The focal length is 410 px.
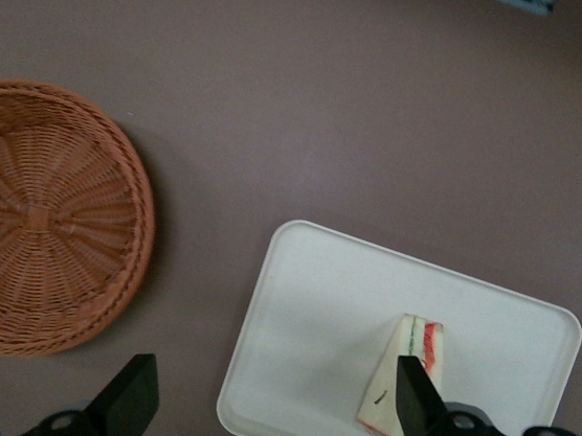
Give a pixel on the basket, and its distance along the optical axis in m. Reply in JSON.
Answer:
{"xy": [46, 214], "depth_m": 0.479}

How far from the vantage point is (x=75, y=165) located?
0.479m

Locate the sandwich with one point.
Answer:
(390, 381)

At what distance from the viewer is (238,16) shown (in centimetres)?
48.6

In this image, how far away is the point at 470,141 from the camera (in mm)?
466

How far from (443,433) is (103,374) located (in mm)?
489

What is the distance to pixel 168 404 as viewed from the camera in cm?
48.3

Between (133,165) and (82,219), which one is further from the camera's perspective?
(82,219)

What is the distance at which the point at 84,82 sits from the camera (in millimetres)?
495

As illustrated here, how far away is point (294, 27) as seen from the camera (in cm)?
48.1

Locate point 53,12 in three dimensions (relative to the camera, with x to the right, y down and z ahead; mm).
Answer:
(-279, -243, 499)

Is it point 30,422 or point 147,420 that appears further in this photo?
point 30,422

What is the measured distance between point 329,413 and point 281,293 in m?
0.154

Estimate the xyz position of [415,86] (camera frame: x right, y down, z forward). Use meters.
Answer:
(0.145, -0.154, 0.471)

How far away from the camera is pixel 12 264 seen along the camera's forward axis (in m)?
0.481

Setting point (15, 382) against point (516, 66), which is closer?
point (516, 66)

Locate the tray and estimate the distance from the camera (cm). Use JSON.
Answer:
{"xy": [318, 288], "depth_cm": 47.3}

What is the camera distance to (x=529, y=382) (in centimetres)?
45.5

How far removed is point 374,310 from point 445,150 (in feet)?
0.672

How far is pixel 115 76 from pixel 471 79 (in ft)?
1.371
